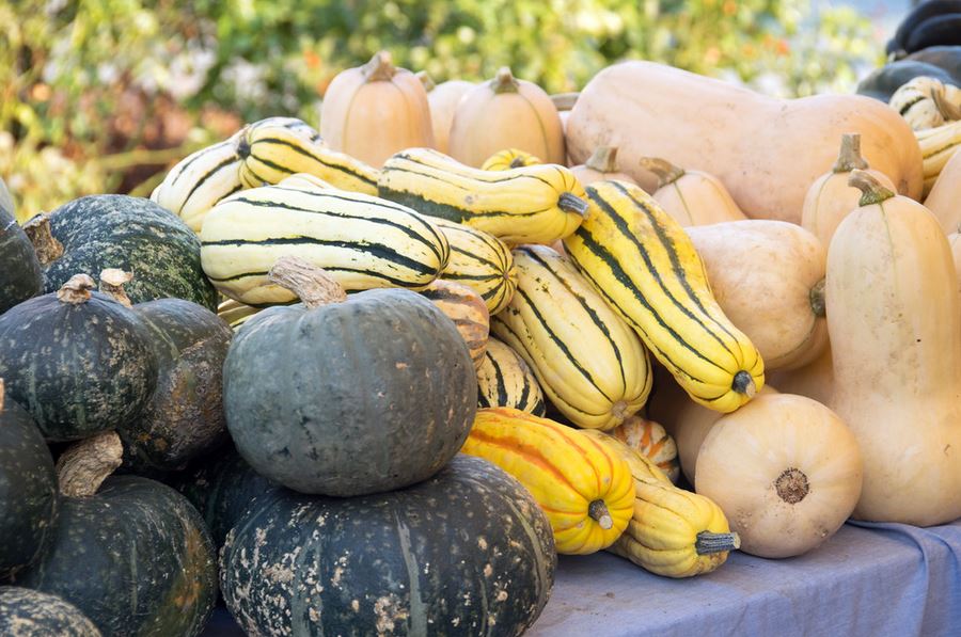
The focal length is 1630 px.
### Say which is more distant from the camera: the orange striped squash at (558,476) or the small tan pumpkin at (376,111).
The more distant is the small tan pumpkin.

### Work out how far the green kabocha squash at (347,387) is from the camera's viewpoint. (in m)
Depth: 0.92 meters.

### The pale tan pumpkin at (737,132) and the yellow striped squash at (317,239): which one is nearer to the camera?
The closer one is the yellow striped squash.

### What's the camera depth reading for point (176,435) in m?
The camera is 0.99 meters from point (176,435).

